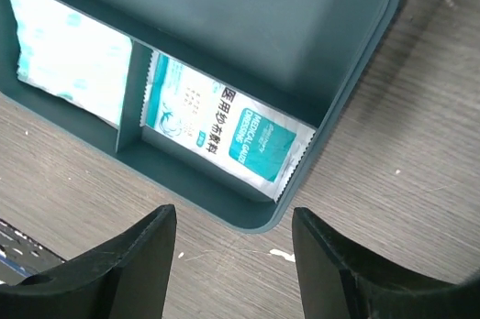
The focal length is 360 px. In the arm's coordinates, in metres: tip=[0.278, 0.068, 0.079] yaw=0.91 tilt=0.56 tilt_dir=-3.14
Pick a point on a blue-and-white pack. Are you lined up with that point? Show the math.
Blue-and-white pack: pixel (248, 138)
Spot straight below the gripper: (272, 161)
Gap right in the picture ≈ -0.015 m
Gap up in the picture ≈ 0.011 m
Picture right, in the arm's axes = (cos(yaw), sin(yaw)) = (cos(0.91), sin(0.91)) = (0.614, 0.790)
Picture up, in the arm's axes = (-sin(yaw), cos(yaw)) = (-0.790, 0.614)
Move = gap right × picture right + gap up × picture up = -0.015 × (0.614, 0.790) + 0.011 × (-0.790, 0.614) = (-0.018, -0.005) m
Target = tip + move = (0.278, 0.068) + (-0.018, -0.005) = (0.260, 0.063) m
Distance to move = √((-0.018)² + (-0.005)²) = 0.019 m
Lined up (within 0.02 m)? 0.019 < 0.02, so yes
